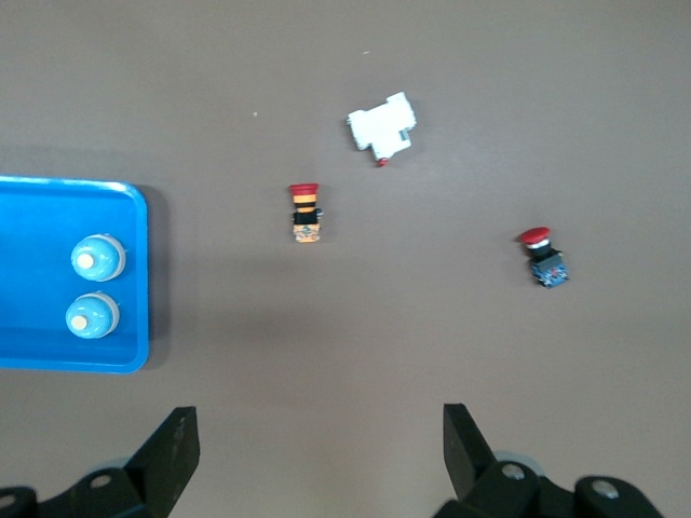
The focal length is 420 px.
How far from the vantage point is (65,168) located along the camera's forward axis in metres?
0.568

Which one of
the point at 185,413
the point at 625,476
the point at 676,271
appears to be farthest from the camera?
the point at 625,476

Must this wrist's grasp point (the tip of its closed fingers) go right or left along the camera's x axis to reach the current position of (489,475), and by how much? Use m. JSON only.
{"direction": "right", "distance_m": 0.047}

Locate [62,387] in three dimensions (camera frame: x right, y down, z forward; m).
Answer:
(-0.423, 0.189, 0.613)

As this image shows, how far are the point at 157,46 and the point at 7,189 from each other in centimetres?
28.5

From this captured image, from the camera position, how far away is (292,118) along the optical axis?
21.97 inches

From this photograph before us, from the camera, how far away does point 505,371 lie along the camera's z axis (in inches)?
23.89

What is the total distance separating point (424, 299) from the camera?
59.2cm

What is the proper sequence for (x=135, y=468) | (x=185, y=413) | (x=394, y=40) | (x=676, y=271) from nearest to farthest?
1. (x=135, y=468)
2. (x=185, y=413)
3. (x=394, y=40)
4. (x=676, y=271)

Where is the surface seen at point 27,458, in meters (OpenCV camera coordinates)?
(-0.486, 0.300, 0.629)

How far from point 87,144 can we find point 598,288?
0.737 m

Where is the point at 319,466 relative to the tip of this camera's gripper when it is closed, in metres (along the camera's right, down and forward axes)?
(-0.033, 0.252, 0.464)

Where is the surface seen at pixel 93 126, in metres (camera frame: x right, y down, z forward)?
(-0.344, -0.181, 0.560)

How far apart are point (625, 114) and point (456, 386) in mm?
440

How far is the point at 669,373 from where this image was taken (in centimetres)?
60.6

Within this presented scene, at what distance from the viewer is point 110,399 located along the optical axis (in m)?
0.615

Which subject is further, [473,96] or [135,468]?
[473,96]

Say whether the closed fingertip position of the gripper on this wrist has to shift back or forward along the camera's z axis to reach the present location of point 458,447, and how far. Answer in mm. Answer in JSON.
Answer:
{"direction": "back", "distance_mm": 36}

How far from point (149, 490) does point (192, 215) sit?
1.657ft

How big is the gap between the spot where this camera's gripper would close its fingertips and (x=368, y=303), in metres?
0.431

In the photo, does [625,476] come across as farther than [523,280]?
Yes

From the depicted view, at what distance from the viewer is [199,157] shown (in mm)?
565

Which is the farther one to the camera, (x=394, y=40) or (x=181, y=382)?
(x=181, y=382)

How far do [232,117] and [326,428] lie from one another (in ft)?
1.521

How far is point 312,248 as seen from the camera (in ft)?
1.910

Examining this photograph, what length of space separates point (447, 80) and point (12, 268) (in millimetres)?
656

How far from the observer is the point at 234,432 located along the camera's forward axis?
2.037 ft
